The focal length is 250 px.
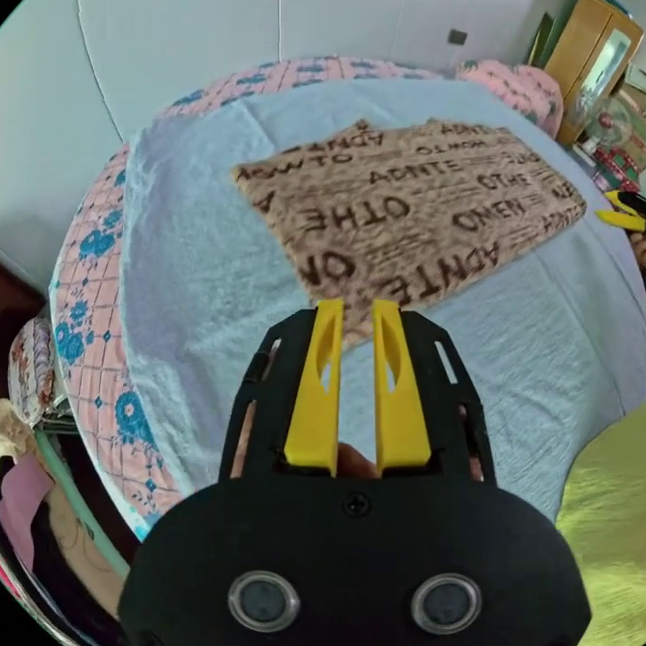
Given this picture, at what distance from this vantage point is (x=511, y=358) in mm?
314

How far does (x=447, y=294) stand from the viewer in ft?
1.044

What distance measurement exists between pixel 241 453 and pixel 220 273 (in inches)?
13.20

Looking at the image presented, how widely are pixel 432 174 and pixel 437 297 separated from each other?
0.856ft

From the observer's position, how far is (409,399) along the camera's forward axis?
0.245 ft

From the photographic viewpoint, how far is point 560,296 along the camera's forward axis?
0.340m

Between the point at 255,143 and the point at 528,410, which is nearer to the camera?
the point at 528,410

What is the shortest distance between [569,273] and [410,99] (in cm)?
67.3

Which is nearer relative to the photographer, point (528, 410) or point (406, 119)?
point (528, 410)

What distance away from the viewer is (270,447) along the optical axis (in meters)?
0.067

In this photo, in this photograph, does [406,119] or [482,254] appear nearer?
[482,254]

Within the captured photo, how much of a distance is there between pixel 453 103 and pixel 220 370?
0.993m

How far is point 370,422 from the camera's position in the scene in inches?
11.56

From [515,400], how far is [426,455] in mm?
350

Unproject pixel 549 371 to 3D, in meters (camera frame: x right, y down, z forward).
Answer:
(0.360, 0.084, 0.303)

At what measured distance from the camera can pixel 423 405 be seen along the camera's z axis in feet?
0.237

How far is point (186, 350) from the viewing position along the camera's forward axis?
31.3 cm

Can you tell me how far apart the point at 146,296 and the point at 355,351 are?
0.314 meters

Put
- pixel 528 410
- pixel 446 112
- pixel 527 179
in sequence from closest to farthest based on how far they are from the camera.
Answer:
pixel 528 410 → pixel 527 179 → pixel 446 112

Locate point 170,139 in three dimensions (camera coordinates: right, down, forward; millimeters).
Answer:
(-395, -437, 467)

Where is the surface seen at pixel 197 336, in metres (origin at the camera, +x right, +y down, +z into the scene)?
(-0.169, 0.019, 0.324)

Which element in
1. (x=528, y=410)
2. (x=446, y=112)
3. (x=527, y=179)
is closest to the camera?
(x=528, y=410)

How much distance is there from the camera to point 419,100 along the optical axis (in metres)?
0.563
